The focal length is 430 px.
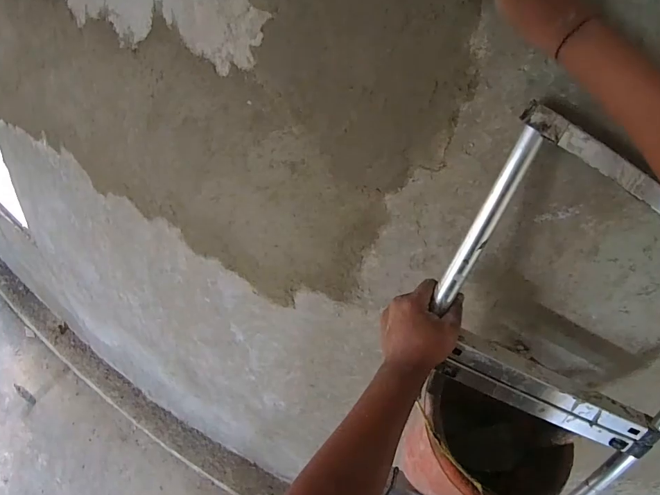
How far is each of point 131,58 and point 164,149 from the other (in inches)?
7.99

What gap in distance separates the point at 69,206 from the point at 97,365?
1.667 meters

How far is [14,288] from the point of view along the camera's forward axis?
278.5 centimetres

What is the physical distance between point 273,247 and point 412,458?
463mm

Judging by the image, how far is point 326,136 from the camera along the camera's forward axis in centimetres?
59.4

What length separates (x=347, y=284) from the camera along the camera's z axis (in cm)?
80.0

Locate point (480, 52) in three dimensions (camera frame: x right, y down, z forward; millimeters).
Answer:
(154, -214, 408)

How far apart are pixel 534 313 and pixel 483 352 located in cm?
16.9

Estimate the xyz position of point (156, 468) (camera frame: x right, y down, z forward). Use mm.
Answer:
(-1144, 1334, 2262)

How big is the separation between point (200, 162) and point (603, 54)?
688mm

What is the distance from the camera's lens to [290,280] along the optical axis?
0.879 m

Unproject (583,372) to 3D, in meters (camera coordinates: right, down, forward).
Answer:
(0.451, 0.228, 0.649)

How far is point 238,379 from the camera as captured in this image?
1432 millimetres

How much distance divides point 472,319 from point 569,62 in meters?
0.479

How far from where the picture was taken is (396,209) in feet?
2.040

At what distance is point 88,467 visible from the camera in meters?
2.159

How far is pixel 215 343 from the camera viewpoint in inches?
52.33

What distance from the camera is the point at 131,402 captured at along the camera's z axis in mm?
2401
